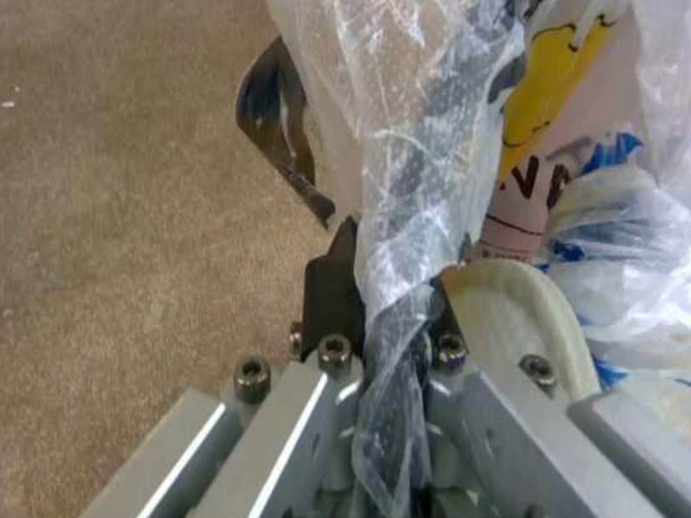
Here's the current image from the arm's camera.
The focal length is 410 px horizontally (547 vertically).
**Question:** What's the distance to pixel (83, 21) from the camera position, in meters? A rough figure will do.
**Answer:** 0.53 meters

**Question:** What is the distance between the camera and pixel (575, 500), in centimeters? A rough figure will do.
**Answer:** 6 centimeters

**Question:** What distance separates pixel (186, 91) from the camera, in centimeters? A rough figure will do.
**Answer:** 51 centimeters

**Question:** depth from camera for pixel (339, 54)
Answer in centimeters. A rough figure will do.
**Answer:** 10 centimeters

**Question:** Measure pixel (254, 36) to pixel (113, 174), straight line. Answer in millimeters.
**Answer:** 269 millimeters

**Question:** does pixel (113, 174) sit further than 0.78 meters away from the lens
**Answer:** no

